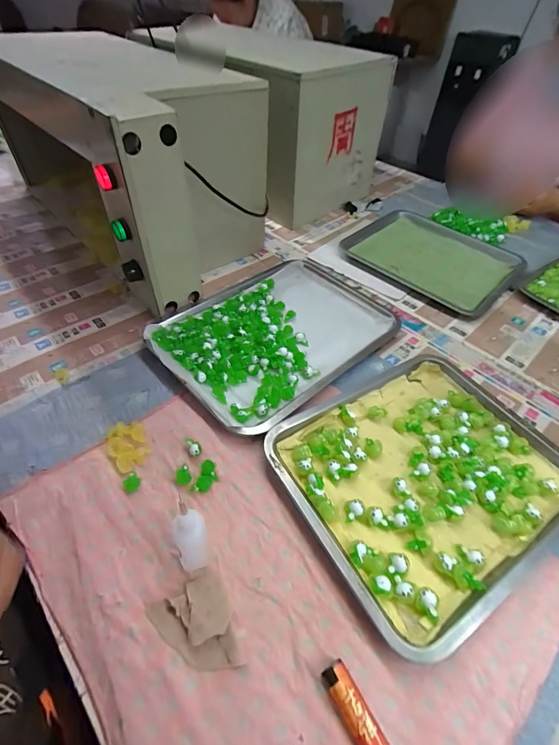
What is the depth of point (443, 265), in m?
0.739
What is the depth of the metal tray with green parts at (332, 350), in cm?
57.5
